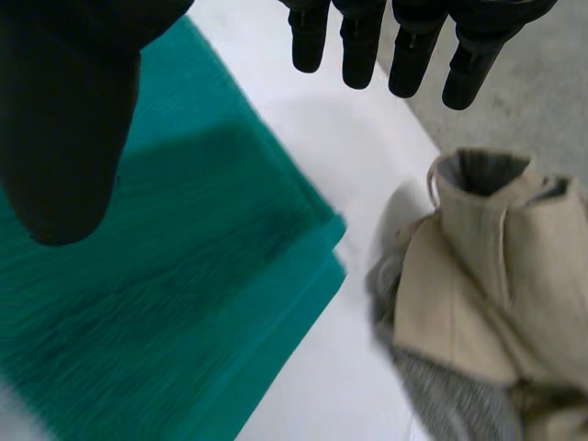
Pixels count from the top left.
**Question:** 0.42 m — is the point at [525, 224] closer than that to the camera?
**Answer:** Yep.

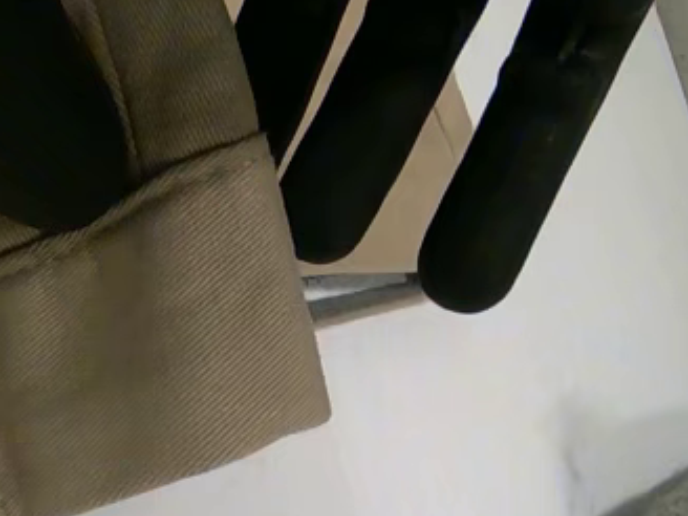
**Question:** 0.5 m — is the point at [391, 263] closer than that to the camera?
**Answer:** Yep.

